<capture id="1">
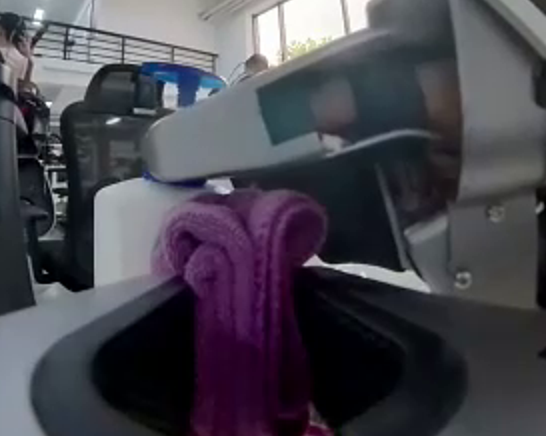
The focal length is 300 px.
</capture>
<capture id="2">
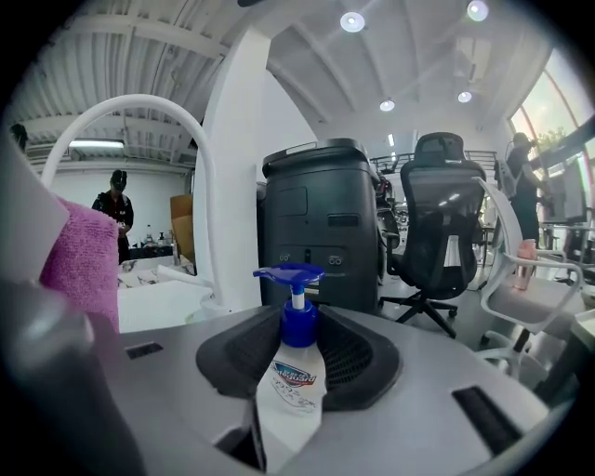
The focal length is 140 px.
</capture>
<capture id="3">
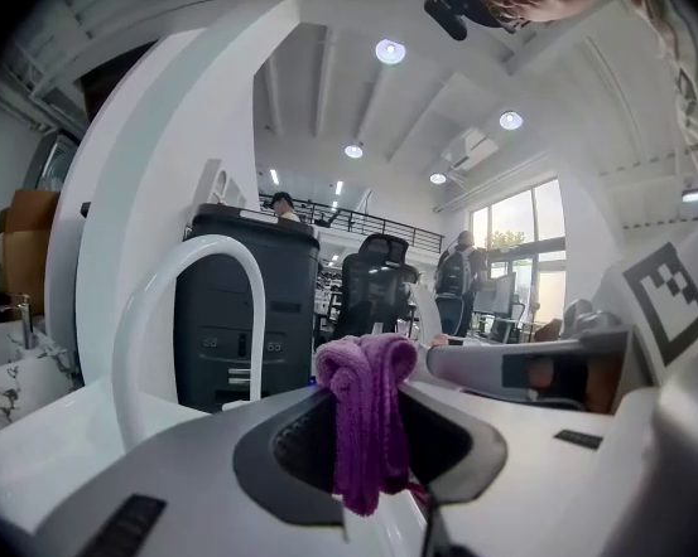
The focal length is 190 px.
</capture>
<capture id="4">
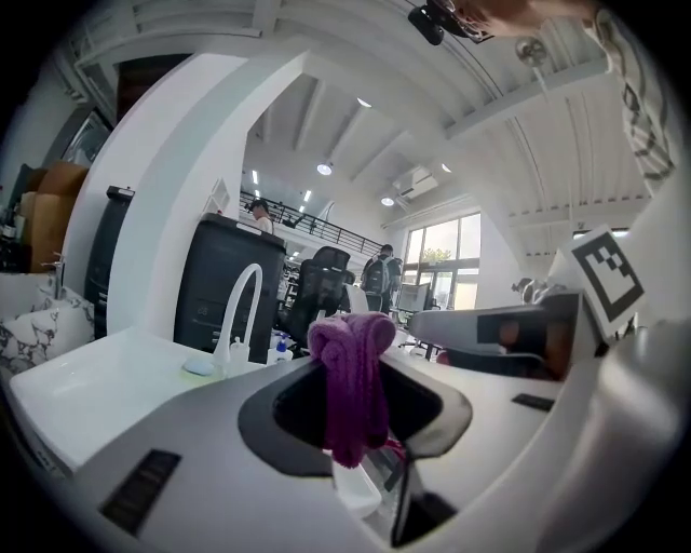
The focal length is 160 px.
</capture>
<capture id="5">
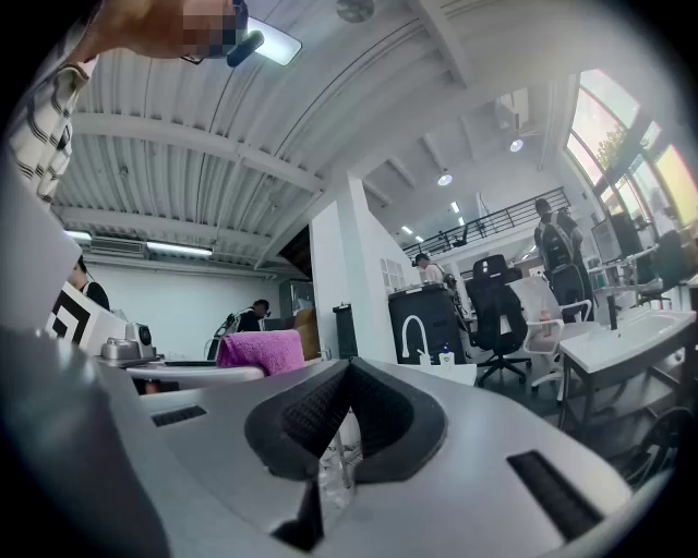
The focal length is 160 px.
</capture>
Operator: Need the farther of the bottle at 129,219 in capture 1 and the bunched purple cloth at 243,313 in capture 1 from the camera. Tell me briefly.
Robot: I think the bottle.
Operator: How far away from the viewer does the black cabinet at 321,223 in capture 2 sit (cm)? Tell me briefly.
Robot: The depth is 56.0cm.
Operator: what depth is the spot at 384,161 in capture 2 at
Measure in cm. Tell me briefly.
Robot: Approximately 473.8cm.
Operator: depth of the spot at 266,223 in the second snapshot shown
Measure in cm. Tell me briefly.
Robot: It's roughly 69.0cm from the lens.
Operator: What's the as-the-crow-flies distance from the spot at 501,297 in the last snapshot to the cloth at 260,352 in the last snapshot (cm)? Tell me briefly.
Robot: Approximately 165.8cm.
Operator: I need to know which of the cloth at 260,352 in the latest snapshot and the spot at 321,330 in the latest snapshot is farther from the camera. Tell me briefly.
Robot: I'd go with the spot at 321,330 in the latest snapshot.
